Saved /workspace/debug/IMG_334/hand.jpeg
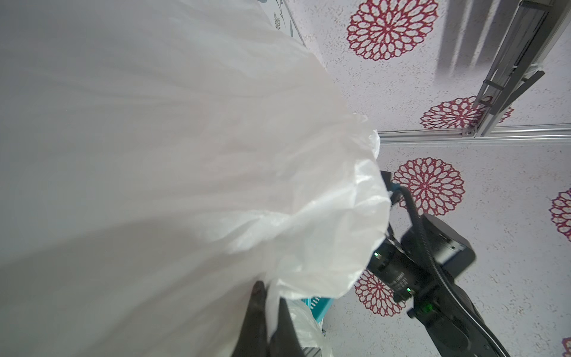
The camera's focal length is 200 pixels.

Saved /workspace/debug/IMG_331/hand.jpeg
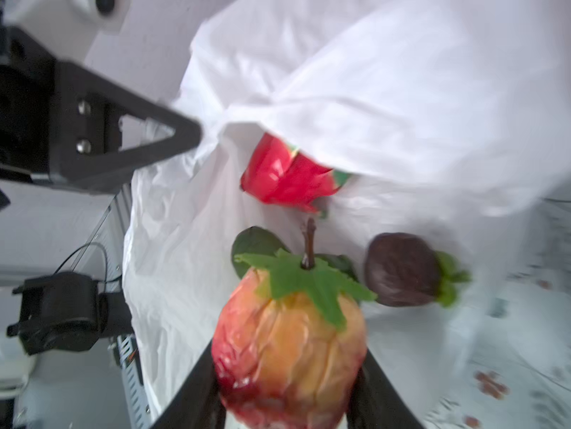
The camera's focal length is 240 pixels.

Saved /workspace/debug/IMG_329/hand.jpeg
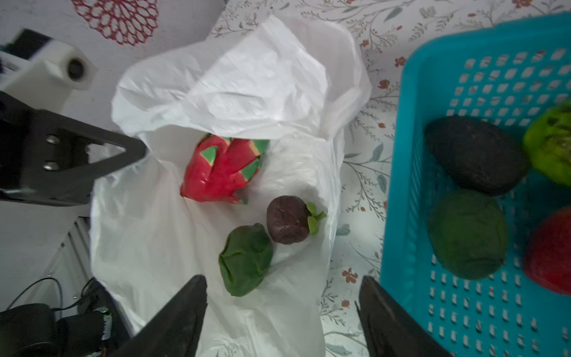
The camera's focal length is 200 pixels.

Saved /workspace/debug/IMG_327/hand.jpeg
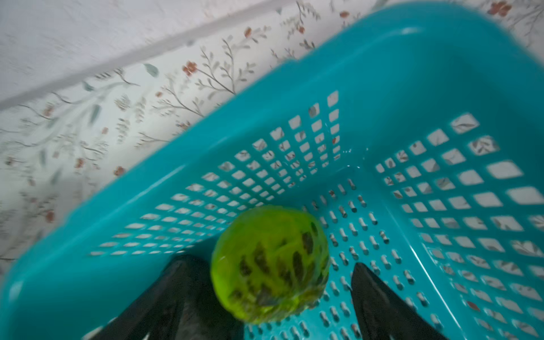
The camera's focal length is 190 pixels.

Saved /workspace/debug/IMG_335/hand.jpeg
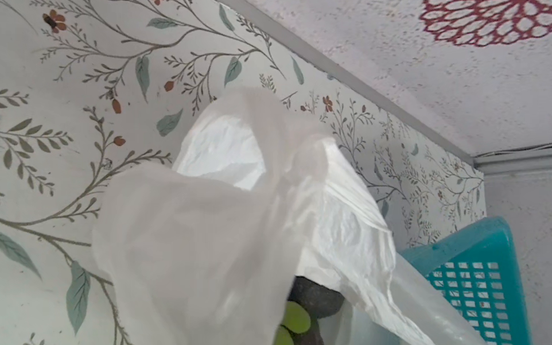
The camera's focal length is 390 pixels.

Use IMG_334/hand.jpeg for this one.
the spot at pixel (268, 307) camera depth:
0.073 metres
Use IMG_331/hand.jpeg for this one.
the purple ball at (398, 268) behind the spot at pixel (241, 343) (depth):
0.108 metres
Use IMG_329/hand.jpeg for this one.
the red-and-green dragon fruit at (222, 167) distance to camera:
0.273 metres
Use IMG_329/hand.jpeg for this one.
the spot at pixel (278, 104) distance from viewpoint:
0.137 metres
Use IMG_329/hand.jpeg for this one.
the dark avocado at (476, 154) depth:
0.185 metres
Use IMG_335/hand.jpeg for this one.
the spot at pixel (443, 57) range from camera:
0.542 metres
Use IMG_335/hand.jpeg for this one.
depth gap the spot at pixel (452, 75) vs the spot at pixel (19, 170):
0.386 metres
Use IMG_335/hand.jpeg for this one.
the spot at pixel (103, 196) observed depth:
0.238 metres
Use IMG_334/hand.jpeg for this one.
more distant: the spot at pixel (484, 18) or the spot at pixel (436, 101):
The spot at pixel (436, 101)
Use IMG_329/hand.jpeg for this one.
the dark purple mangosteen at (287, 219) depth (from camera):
0.239 metres
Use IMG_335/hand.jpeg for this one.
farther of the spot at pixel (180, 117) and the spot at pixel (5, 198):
The spot at pixel (180, 117)
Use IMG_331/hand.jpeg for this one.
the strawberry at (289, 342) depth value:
0.064 metres
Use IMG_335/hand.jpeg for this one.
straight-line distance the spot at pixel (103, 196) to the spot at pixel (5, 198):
0.061 metres
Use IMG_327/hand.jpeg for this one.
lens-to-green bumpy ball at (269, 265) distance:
0.101 metres
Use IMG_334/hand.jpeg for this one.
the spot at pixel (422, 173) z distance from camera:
0.738 metres
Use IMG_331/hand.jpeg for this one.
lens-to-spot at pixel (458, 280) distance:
0.177 metres
